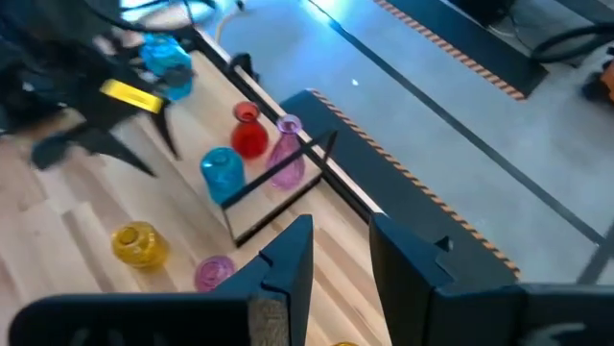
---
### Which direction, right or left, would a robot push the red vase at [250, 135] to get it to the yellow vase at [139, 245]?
left

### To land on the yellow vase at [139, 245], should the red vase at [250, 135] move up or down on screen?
down

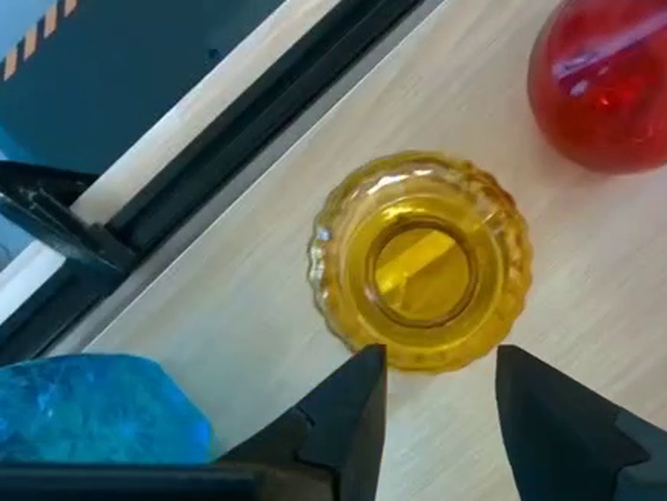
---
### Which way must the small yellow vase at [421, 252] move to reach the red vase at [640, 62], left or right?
right

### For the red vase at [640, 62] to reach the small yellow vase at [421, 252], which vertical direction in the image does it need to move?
down

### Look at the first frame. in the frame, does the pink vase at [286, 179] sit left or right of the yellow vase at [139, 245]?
right

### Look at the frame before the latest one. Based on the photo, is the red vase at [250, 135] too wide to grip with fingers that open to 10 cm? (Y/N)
N

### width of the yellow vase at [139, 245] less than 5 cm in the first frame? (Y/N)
N

